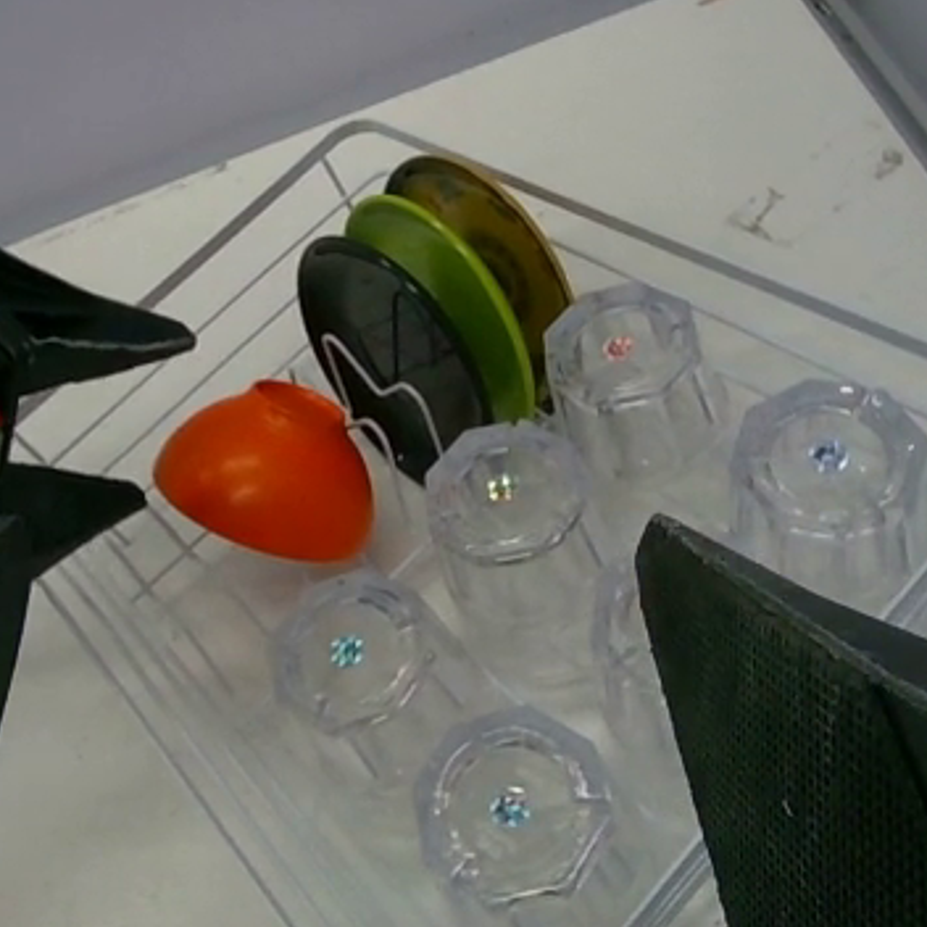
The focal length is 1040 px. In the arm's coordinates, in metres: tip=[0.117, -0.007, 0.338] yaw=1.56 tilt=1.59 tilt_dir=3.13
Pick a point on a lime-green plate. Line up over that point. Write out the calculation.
Lime-green plate: pixel (393, 225)
Going straight down, the gripper lands at: (647, 924)
Error right in the picture ≈ -0.055 m
Error up in the picture ≈ 0.303 m
Picture right, in the arm's axes = (cos(yaw), sin(yaw)) = (cos(1.56), sin(1.56)) = (0.011, 1.000)
Picture up, in the arm's axes = (-sin(yaw), cos(yaw)) = (-1.000, 0.011)
Move = error right * picture right + error up * picture up = -0.055 * (0.011, 1.000) + 0.303 * (-1.000, 0.011) = (-0.304, -0.052) m
Goal = tip + move = (0.117, -0.007) + (-0.304, -0.052) = (-0.187, -0.059) m
Length of the move = sqrt((-0.304)^2 + (-0.052)^2) = 0.308 m
Lined up before the move (within 0.02 m)? 0.308 >= 0.02, so no
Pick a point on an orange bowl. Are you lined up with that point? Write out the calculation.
Orange bowl: pixel (264, 467)
Going straight down, the gripper lands at: (647, 924)
Error right in the picture ≈ -0.128 m
Error up in the picture ≈ 0.192 m
Picture right, in the arm's axes = (cos(yaw), sin(yaw)) = (cos(1.56), sin(1.56)) = (0.011, 1.000)
Picture up, in the arm's axes = (-sin(yaw), cos(yaw)) = (-1.000, 0.011)
Move = error right * picture right + error up * picture up = -0.128 * (0.011, 1.000) + 0.192 * (-1.000, 0.011) = (-0.193, -0.126) m
Goal = tip + move = (0.117, -0.007) + (-0.193, -0.126) = (-0.076, -0.133) m
Length of the move = sqrt((-0.193)^2 + (-0.126)^2) = 0.230 m
Lined up (within 0.02 m)? 0.230 >= 0.02, so no
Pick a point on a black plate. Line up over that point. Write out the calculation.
Black plate: pixel (362, 298)
Going straight down, the gripper lands at: (647, 924)
Error right in the picture ≈ -0.080 m
Error up in the picture ≈ 0.279 m
Picture right, in the arm's axes = (cos(yaw), sin(yaw)) = (cos(1.56), sin(1.56)) = (0.011, 1.000)
Picture up, in the arm's axes = (-sin(yaw), cos(yaw)) = (-1.000, 0.011)
Move = error right * picture right + error up * picture up = -0.080 * (0.011, 1.000) + 0.279 * (-1.000, 0.011) = (-0.280, -0.077) m
Goal = tip + move = (0.117, -0.007) + (-0.280, -0.077) = (-0.163, -0.084) m
Length of the move = sqrt((-0.280)^2 + (-0.077)^2) = 0.290 m
Lined up before the move (within 0.02 m)? 0.290 >= 0.02, so no
